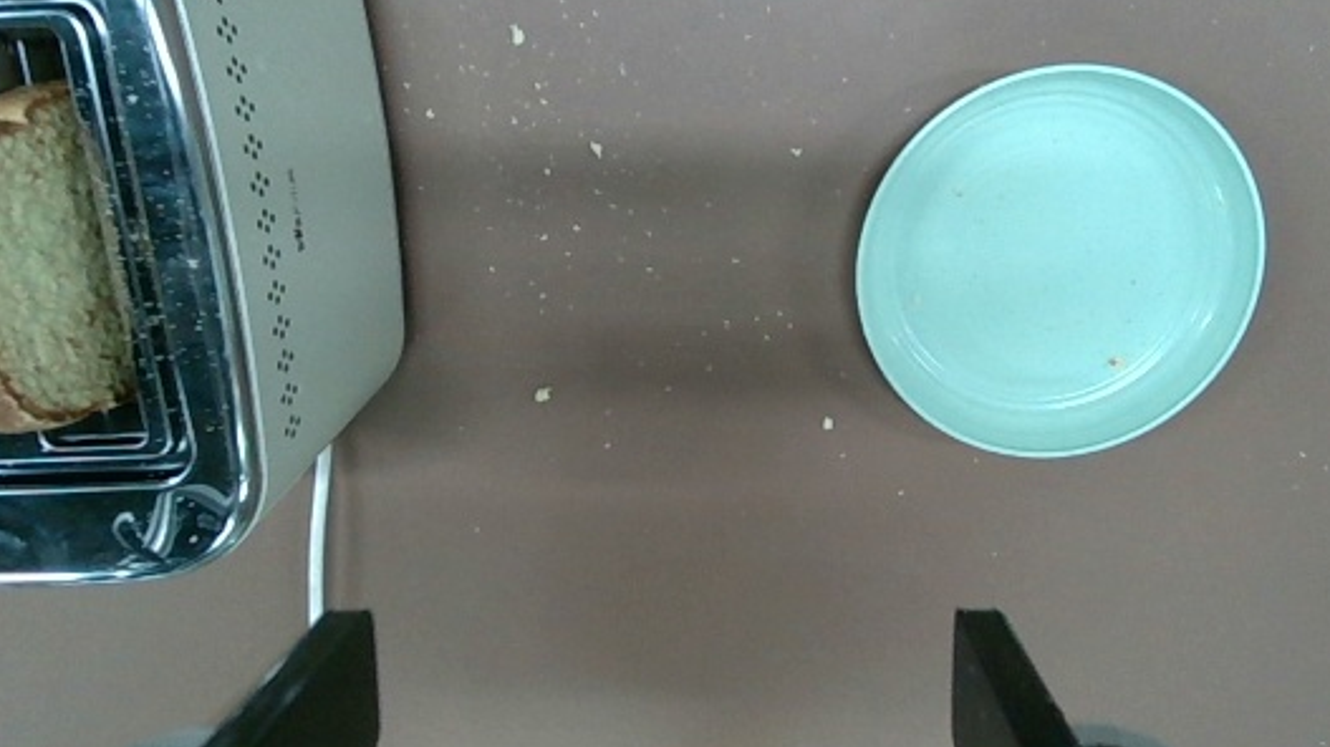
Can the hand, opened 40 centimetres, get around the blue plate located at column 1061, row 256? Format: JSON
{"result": true}
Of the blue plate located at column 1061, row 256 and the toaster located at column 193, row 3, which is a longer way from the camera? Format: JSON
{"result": "blue plate"}
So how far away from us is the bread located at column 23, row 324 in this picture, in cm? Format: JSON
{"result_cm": 29.2}
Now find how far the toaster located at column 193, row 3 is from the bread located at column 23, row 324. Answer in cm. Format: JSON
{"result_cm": 11.0}
